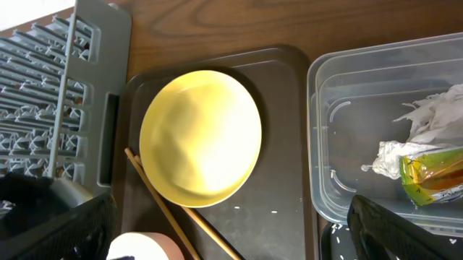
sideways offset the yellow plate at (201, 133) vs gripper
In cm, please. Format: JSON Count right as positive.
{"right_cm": -4.1}
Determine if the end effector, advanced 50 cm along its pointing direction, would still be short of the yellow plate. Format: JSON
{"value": false}
